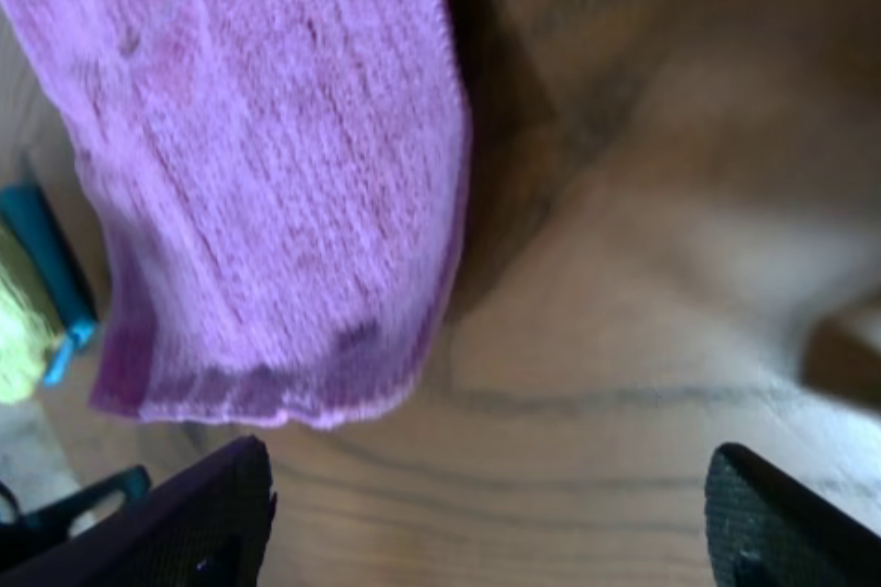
Operator: How far is the purple cloth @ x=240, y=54 in front of your fingers, counting only the direction they point (centimeters)?
Robot: 12.1
Operator: For alignment with the purple cloth, would you move the gripper left or right?
Robot: left
